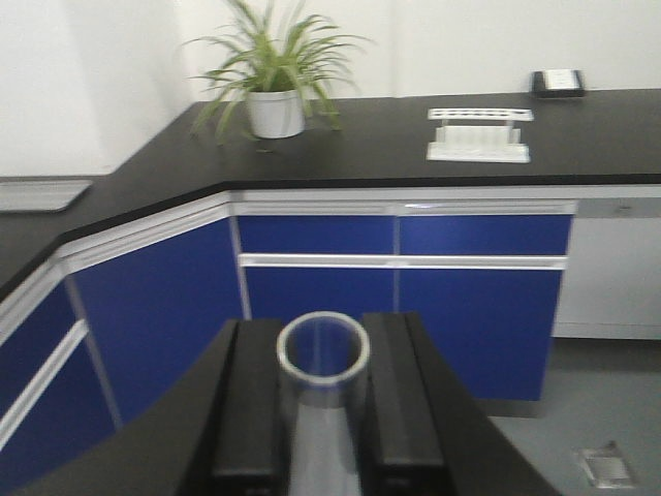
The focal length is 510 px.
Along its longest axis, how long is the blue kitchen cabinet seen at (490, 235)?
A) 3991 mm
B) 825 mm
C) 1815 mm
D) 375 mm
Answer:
D) 375 mm
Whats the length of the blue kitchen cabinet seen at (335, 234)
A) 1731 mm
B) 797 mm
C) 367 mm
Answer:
C) 367 mm
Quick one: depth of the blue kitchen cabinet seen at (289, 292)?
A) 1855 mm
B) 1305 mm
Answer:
B) 1305 mm
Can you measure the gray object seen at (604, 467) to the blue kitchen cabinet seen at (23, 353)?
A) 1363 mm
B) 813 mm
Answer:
A) 1363 mm
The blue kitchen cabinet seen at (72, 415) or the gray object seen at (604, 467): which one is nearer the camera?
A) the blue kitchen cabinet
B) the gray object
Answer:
A) the blue kitchen cabinet
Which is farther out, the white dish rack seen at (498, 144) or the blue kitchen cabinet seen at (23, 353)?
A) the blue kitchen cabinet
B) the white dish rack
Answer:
B) the white dish rack
